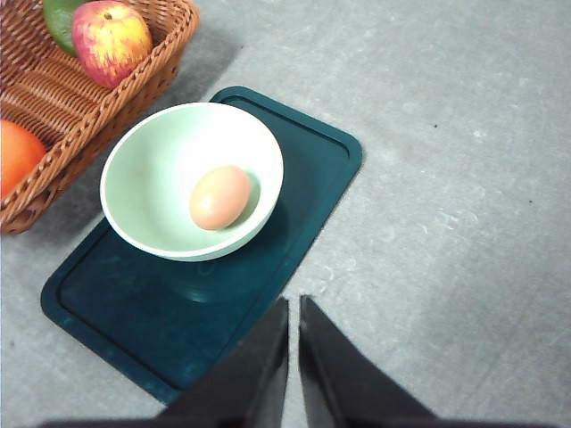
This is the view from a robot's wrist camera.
(1) Is the gap between the camera and point (x=417, y=311) smaller than 30in? Format: JSON
Solution: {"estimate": true}
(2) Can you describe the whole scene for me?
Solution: A pale green bowl with a pinkish-tan, egg-shaped object inside sits on a dark tray, on a grey speckled surface. A brown woven basket holding what look like fruits is at the upper left. Dark gripper fingers reach in from the bottom edge.
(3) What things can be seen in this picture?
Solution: There is a bowl with an egg-shaped object in it, a dark tray, a woven basket with fruit-like items, and part of a dark gripper.
(4) What is the distance between the camera and the tray located at (x=303, y=179)? (Unit: inches) Format: JSON
Solution: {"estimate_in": 14.3}
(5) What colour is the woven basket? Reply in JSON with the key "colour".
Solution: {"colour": "brown"}
(6) Is the bowl located at (x=161, y=160) in front of point (x=508, y=66), as seen from the camera? Format: JSON
Solution: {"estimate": true}
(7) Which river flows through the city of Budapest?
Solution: The Danube
(8) Point (x=12, y=399) is less than 21in from camera, true? Format: JSON
Solution: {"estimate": true}
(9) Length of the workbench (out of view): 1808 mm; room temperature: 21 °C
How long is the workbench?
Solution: The workbench is 1808 mm long.
